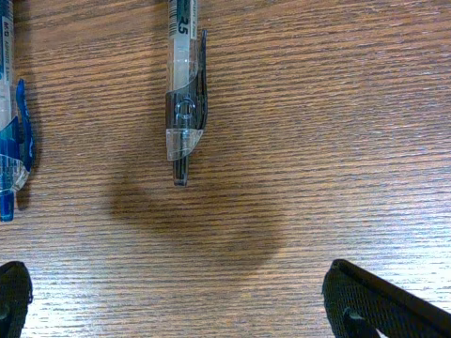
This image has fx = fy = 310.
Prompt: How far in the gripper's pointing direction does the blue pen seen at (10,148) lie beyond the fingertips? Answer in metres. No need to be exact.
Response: 0.04m

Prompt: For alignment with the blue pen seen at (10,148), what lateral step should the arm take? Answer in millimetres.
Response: left by 65mm

